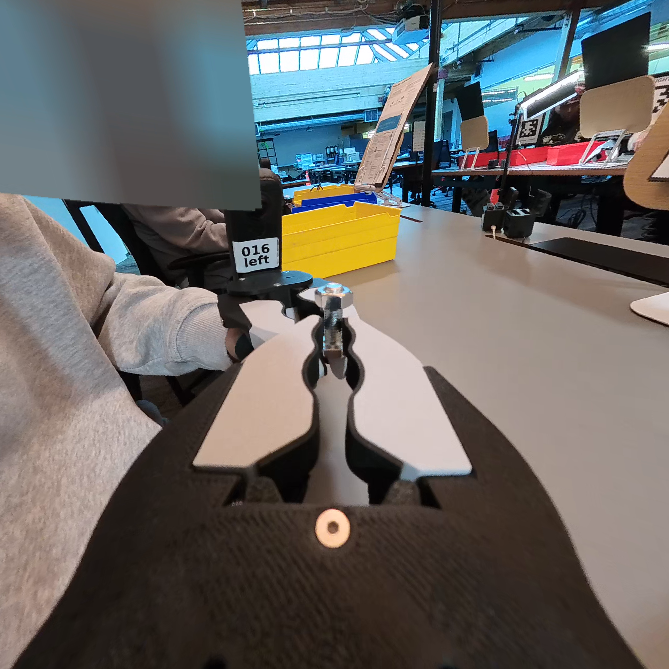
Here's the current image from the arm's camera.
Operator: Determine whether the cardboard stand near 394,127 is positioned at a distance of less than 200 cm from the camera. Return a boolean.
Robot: true
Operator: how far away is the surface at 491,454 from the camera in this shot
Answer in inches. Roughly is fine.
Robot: 3 in
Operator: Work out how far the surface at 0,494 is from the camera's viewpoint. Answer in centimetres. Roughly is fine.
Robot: 17 cm
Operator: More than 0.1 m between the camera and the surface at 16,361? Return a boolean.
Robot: true
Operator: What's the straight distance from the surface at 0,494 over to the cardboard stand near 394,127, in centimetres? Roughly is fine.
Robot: 143 cm
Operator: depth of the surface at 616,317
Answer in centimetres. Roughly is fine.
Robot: 34 cm
